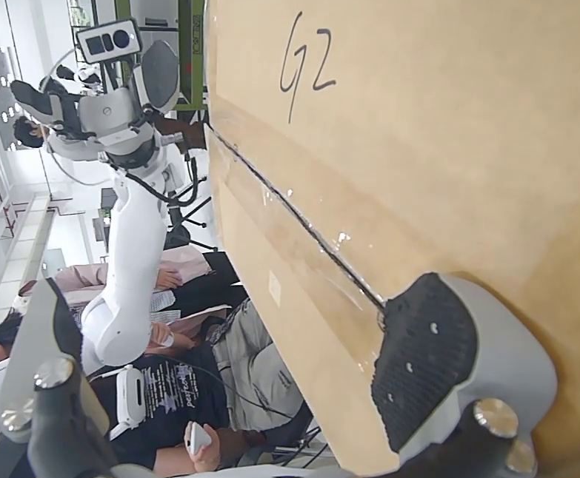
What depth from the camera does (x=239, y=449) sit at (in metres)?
0.95

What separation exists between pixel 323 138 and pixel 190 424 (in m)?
0.89

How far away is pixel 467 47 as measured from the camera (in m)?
0.09

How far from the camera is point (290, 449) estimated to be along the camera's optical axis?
104.6 cm

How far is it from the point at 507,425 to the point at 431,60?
0.08 metres

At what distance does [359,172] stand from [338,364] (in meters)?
0.09

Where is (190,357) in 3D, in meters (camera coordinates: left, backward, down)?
(0.305, -1.008, 0.354)

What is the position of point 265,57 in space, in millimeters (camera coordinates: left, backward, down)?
(14, -180, -90)

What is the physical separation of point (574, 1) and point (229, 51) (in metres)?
0.20

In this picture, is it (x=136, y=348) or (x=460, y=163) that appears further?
(x=136, y=348)

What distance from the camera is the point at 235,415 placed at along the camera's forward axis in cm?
97.3

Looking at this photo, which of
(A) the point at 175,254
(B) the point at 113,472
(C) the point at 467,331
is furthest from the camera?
(A) the point at 175,254

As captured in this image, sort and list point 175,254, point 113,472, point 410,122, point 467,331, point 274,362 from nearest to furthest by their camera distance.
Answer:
point 113,472
point 467,331
point 410,122
point 274,362
point 175,254

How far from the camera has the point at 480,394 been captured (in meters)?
0.07

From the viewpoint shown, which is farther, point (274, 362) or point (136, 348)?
point (274, 362)

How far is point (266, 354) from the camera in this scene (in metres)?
0.98

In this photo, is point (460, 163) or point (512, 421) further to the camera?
point (460, 163)

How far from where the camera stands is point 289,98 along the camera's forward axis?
6.46 inches

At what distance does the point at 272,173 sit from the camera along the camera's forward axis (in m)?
0.20

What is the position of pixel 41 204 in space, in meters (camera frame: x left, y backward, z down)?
(4.338, -5.616, -0.609)

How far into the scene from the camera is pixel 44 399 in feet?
0.21

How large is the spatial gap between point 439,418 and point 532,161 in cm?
5.5

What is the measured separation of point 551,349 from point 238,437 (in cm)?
106.9
